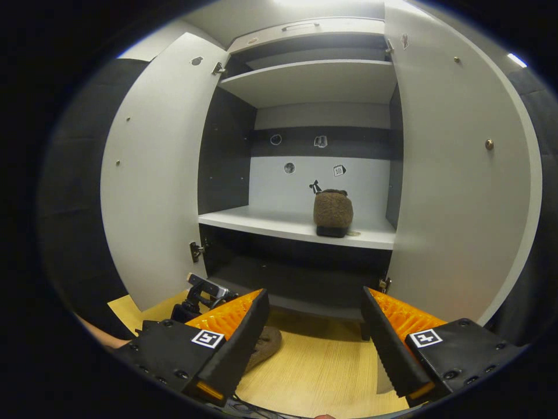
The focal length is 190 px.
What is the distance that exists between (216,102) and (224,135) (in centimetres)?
12.3

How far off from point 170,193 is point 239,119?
0.37 m

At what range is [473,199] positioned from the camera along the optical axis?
87 mm

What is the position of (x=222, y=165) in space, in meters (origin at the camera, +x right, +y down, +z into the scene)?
(-0.176, -0.150, 0.537)

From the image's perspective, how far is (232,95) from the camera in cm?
48.8

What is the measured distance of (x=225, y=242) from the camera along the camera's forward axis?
57.4cm

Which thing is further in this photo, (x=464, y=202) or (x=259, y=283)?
(x=259, y=283)

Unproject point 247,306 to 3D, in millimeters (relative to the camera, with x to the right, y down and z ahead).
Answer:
(-25, 76, 114)

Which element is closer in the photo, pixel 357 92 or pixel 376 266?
pixel 357 92

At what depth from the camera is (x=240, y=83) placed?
421 millimetres

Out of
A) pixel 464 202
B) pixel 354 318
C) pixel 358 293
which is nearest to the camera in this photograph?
pixel 464 202

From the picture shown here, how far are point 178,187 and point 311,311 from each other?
0.45 metres

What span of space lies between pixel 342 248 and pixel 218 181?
1.512 feet

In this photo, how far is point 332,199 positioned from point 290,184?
1.092 feet

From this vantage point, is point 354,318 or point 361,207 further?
point 361,207

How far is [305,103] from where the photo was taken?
560mm

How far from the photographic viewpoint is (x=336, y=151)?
0.55 meters

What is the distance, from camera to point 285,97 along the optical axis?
1.720 ft

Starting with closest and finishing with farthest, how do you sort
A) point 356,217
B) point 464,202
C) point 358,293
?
1. point 464,202
2. point 358,293
3. point 356,217

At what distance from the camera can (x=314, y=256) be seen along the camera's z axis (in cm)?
61.5

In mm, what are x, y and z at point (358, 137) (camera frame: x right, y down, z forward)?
(244, -265, 512)

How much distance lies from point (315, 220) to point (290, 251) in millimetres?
342

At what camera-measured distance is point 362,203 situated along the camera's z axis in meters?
0.55
